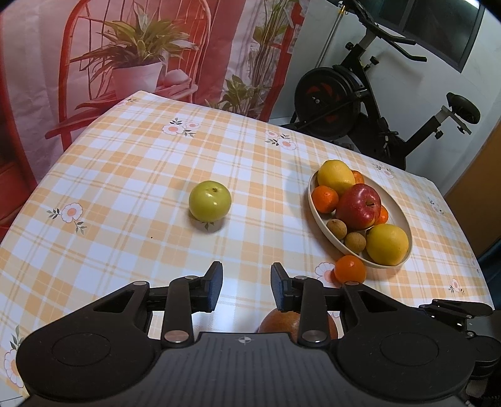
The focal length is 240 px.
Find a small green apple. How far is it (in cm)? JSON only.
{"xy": [209, 202], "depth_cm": 24.3}
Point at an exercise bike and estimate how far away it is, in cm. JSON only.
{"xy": [329, 96], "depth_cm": 122.2}
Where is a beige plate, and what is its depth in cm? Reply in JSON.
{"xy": [395, 215], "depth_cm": 35.1}
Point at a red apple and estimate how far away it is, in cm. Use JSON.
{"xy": [359, 207], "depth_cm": 27.2}
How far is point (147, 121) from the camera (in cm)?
38.4
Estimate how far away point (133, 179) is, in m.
0.284
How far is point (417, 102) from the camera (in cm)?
102.9
